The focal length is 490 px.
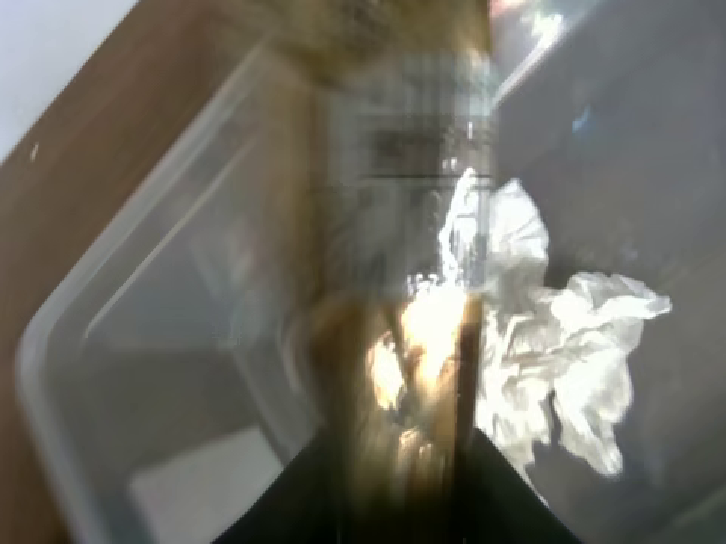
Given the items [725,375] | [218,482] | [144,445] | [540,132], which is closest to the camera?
[725,375]

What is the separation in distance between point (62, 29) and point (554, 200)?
0.989 ft

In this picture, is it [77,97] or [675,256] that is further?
[77,97]

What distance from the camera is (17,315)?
1.080 ft

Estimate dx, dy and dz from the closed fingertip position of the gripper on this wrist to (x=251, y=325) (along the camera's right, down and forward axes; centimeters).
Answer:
(-6.0, -0.9, 14.7)

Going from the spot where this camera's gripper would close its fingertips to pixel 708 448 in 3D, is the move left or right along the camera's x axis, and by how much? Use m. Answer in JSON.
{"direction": "right", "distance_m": 0.117}

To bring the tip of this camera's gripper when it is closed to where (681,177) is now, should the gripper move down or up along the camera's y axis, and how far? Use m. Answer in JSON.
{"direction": "up", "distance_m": 0.070}

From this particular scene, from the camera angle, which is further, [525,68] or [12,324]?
[12,324]

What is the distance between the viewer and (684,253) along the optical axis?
0.174 meters

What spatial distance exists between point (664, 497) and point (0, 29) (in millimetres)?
398

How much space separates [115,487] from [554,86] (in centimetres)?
30.5

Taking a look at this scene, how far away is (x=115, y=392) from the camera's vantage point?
28.9 cm

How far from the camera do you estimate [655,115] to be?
0.182 m

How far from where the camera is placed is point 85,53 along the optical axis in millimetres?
321

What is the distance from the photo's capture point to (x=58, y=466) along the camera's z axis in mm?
303

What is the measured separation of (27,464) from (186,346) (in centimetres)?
14.4

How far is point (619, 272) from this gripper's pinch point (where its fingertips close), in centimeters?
13.2

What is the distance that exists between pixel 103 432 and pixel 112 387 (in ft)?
0.087

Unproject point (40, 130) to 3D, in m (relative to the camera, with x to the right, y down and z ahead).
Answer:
(-0.212, -0.093, 0.336)

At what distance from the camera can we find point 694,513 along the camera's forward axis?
0.543 ft

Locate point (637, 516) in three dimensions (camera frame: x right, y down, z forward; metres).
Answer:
(0.101, 0.090, 0.172)

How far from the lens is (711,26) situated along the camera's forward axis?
17.6 centimetres

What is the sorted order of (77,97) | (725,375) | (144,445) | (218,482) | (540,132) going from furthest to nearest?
(77,97) > (144,445) > (218,482) > (540,132) > (725,375)

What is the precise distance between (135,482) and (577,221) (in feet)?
0.868

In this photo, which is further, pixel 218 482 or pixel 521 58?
pixel 218 482

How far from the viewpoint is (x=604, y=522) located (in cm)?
17.6

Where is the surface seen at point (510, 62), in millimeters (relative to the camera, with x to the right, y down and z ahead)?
(64, -90, 206)
